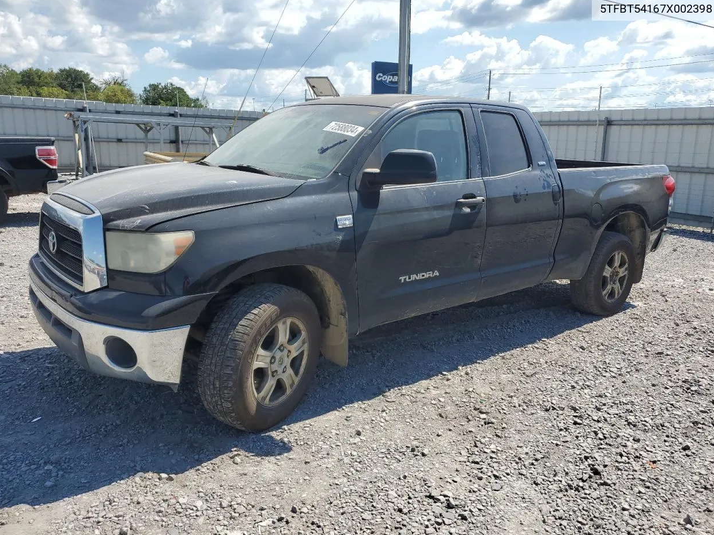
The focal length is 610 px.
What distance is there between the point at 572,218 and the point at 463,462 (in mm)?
2689

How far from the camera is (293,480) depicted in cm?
307

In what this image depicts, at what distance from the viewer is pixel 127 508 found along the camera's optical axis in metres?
2.79

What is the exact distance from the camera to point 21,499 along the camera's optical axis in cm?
284

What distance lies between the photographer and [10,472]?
3.04 metres

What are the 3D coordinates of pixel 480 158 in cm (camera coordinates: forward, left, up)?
(454, -92, 81)

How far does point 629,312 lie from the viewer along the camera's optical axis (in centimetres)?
607

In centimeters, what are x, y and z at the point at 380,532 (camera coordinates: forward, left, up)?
(269, -10, -116)

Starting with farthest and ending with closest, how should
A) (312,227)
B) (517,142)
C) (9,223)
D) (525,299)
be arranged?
(9,223) → (525,299) → (517,142) → (312,227)

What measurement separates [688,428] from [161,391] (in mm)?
3273

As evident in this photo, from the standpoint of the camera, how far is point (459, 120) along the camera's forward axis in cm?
450

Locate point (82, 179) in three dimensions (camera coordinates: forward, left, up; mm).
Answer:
(4062, 1818, 580)

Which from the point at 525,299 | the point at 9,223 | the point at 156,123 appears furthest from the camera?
the point at 156,123

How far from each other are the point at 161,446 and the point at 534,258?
124 inches

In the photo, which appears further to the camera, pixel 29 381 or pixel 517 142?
pixel 517 142

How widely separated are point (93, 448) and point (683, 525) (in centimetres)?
295

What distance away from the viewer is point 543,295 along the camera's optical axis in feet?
21.6

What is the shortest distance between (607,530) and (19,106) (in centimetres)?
1984

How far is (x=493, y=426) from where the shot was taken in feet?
12.0

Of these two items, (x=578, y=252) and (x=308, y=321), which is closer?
(x=308, y=321)

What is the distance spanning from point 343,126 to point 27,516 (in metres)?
2.80

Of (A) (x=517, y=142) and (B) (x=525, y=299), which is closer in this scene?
(A) (x=517, y=142)

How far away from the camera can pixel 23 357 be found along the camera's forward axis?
14.5 ft
